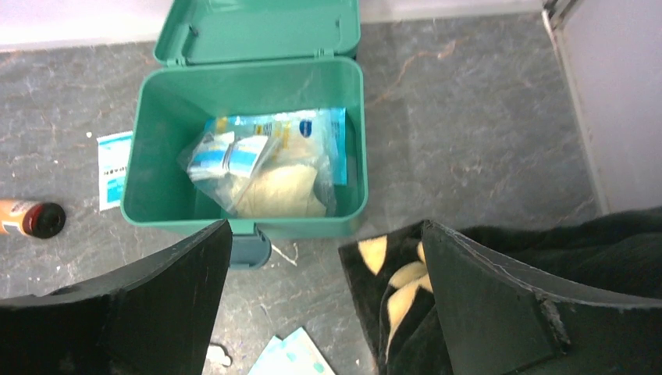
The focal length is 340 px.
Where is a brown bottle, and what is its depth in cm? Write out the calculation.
Pixel: (30, 218)
Edges: (30, 235), (33, 201)
Apparent span = √((33 − 30)² + (235 − 201)²) = 34 px
Physical span ≈ 3.9 cm
Depth = focal length × physical span / apparent span = 340 × 3.9 / 34 = 39.0 cm
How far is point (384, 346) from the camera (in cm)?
32.5
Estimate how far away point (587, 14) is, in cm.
43.2
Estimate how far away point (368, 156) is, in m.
0.418
